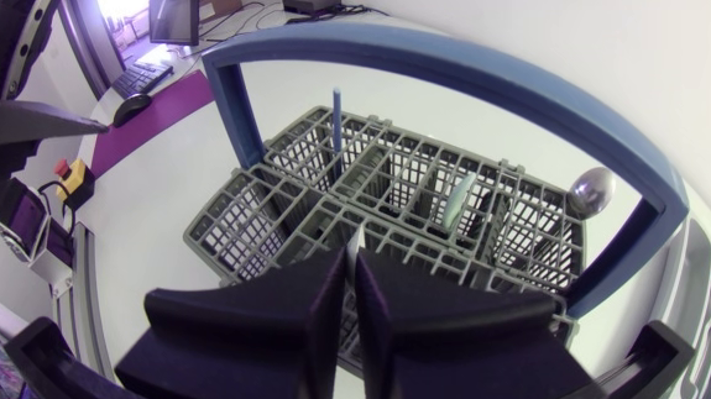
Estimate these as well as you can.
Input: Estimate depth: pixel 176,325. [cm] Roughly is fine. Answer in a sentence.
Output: The distance between the lens and pixel 176,325 is 4 centimetres.
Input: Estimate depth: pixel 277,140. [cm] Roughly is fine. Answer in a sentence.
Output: The distance between the lens and pixel 277,140 is 19 centimetres.
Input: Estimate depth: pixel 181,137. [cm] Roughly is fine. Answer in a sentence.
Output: The distance between the lens and pixel 181,137 is 42 centimetres.
